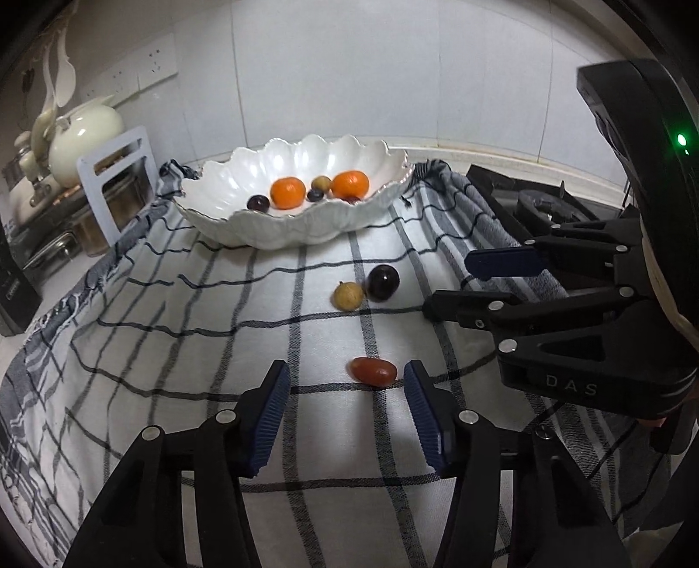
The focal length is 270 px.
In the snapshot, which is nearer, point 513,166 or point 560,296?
point 560,296

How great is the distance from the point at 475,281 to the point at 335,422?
0.512 ft

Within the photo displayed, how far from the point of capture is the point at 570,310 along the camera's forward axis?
0.075 metres

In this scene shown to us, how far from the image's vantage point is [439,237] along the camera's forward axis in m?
0.254

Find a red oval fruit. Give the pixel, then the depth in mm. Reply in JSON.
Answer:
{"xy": [372, 372], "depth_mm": 160}

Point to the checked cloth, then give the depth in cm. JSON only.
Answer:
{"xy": [175, 350], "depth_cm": 18.3}

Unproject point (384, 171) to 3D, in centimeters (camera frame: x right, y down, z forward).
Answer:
(5.1, -16.8, 32.9)

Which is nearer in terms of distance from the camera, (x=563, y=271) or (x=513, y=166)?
(x=563, y=271)

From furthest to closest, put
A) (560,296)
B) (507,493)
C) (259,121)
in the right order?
(259,121) > (560,296) > (507,493)

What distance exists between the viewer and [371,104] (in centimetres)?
36.4

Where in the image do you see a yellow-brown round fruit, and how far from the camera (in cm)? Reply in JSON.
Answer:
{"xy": [348, 296], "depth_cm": 19.9}

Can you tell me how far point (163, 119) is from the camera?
0.324 m

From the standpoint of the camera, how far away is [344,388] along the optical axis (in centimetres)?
16.4

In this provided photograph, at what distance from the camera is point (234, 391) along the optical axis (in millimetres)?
162

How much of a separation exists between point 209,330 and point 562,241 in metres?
0.257

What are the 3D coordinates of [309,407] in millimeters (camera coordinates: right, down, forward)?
(-23, 68, 155)

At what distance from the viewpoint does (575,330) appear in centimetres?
6.6

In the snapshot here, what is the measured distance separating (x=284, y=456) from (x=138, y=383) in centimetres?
13.5

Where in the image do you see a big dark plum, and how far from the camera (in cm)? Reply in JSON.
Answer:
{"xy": [383, 282], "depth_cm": 20.5}

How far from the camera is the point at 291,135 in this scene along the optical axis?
39.6 cm

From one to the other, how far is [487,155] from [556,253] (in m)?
0.418
